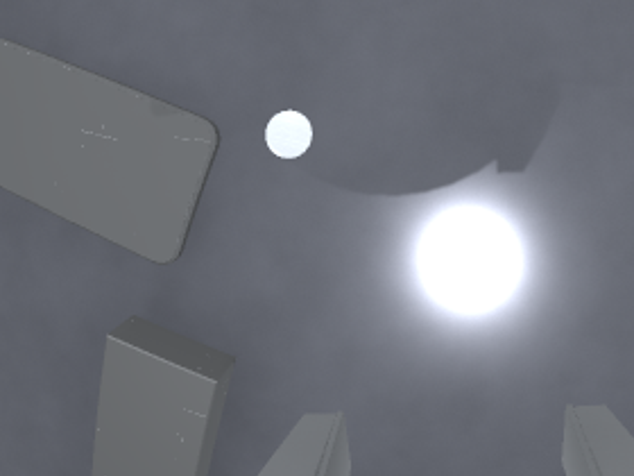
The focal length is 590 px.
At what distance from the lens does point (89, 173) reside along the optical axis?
274 mm

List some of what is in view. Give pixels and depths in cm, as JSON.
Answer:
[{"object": "coin", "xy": [288, 134], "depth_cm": 25.7}, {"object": "phone", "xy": [89, 148], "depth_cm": 27.1}]

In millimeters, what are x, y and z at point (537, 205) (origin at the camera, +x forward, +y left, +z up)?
(242, -94, 15)

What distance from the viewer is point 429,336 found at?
265mm

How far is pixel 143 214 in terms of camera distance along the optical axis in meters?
0.272

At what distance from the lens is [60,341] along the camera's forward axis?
1.011 ft

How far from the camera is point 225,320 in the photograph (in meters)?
0.284

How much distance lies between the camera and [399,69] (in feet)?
0.798

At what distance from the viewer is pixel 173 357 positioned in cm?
26.8

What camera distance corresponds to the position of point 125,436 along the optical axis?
0.912 feet
